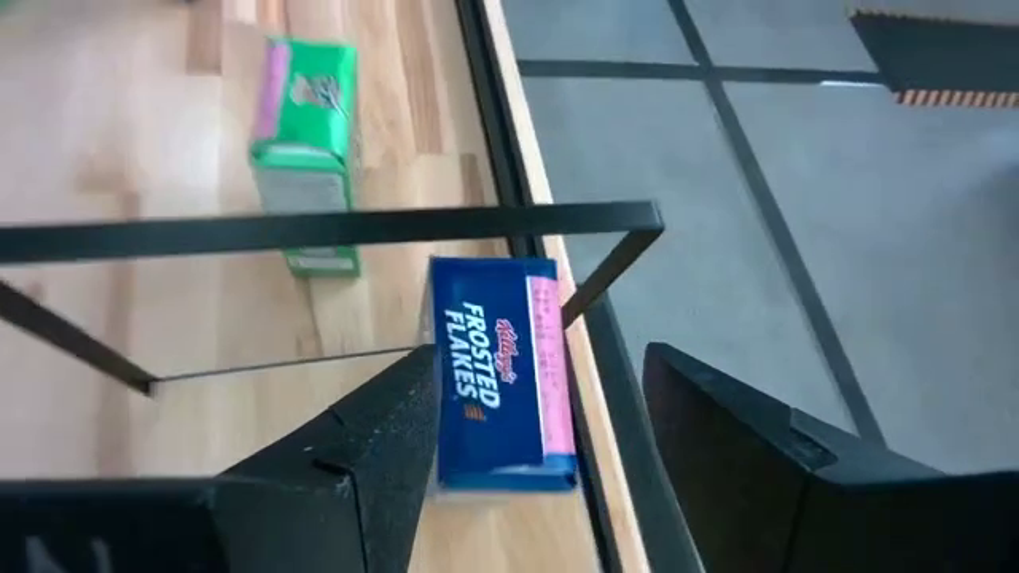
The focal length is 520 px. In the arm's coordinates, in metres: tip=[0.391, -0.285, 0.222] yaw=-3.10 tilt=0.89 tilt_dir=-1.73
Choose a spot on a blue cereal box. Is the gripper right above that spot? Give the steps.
Blue cereal box: pixel (495, 374)
Where the gripper would land: (507, 422)
Offset right in the picture ≈ -0.003 m
Offset up in the picture ≈ 0.013 m
Picture right, in the arm's axes = (cos(yaw), sin(yaw)) = (cos(-3.10), sin(-3.10)) = (-0.999, -0.042)
Picture up, in the arm's axes = (-sin(yaw), cos(yaw)) = (0.042, -0.999)
Move = offset right * picture right + offset up * picture up = -0.003 * (-0.999, -0.042) + 0.013 * (0.042, -0.999) = (0.004, -0.013) m
Goal = tip + move = (0.391, -0.285) + (0.004, -0.013) = (0.395, -0.298) m
Length of the move = sqrt(0.004^2 + (-0.013)^2) = 0.014 m
Lined up (within 0.02 m)? 0.014 < 0.02, so yes
